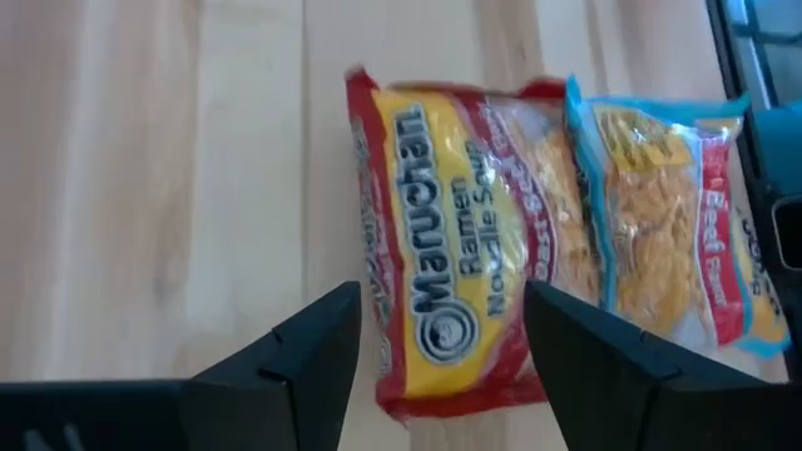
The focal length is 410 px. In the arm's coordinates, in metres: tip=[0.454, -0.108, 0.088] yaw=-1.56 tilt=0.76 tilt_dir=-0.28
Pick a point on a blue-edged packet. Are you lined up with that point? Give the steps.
Blue-edged packet: pixel (686, 283)
Spot straight below the gripper: (403, 322)
Offset right in the image ≈ 0.123 m
Offset up in the image ≈ 0.020 m
Image right, in the arm's axes = (cos(yaw), sin(yaw)) = (cos(-1.56), sin(-1.56)) = (0.011, -1.000)
Image up, in the arm's axes = (-sin(yaw), cos(yaw)) = (1.000, 0.011)
Move = offset right × image right + offset up × image up = 0.123 × (0.011, -1.000) + 0.020 × (1.000, 0.011) = (0.021, -0.123) m
Target = tip + move = (0.454, -0.108) + (0.021, -0.123) = (0.475, -0.231) m
Length of the move = √(0.021² + (-0.123)²) = 0.125 m
Lined up (within 0.02 m)? 0.125 ≥ 0.02, so no
